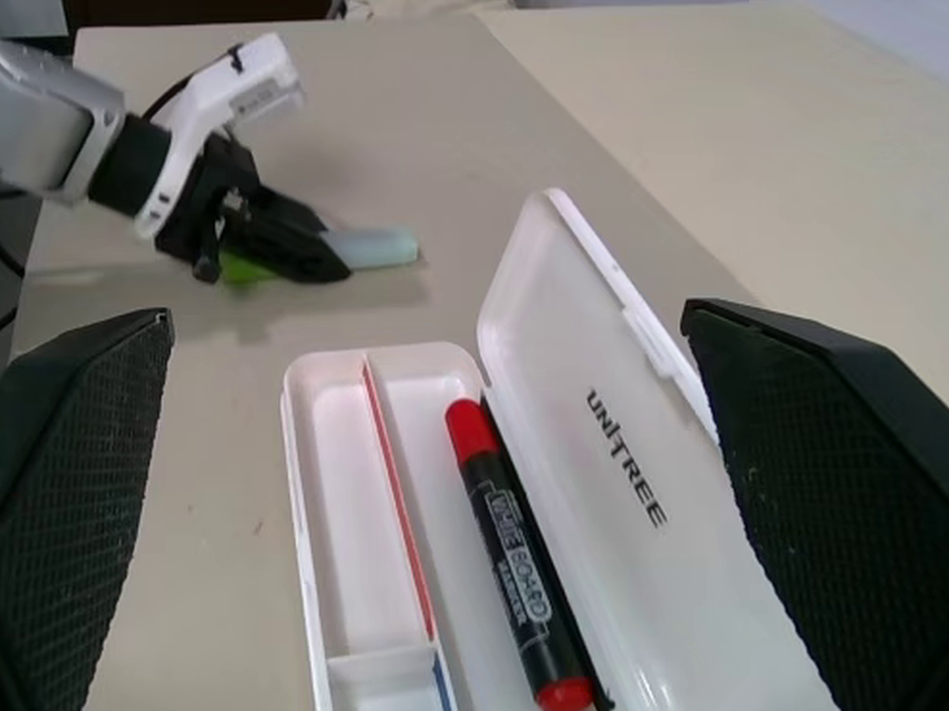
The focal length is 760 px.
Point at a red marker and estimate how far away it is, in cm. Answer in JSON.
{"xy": [558, 679], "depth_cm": 22.9}
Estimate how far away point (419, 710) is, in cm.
23.5
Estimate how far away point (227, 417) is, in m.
0.335
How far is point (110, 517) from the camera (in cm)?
7.8
